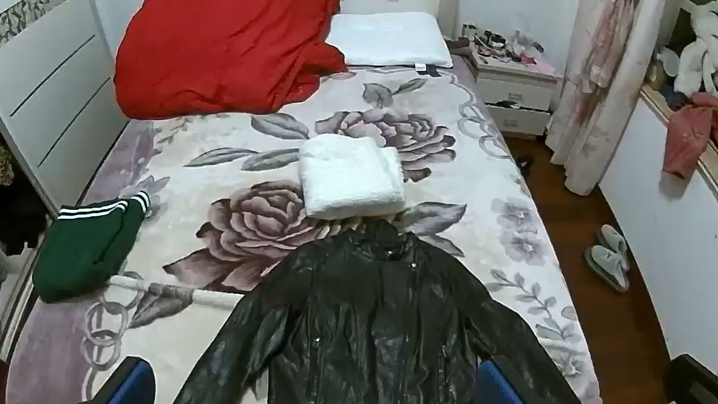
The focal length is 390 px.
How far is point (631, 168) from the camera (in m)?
1.274
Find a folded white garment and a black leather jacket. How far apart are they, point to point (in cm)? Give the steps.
Folded white garment: pixel (351, 186), depth ≈ 93.1 cm
Black leather jacket: pixel (363, 333), depth ≈ 74.6 cm
Offset in the image plane ≈ 31.1 cm
Depth offset = 93.1 - 74.6 = 18.5 cm
Total distance = √(offset in the image plane² + depth offset²) = √(31.1² + 18.5²) = 36.2 cm
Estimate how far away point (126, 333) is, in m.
0.798
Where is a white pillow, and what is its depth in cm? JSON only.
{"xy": [390, 38], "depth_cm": 151.5}
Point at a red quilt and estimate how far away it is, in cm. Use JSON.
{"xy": [229, 43], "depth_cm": 128.1}
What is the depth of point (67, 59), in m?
1.505
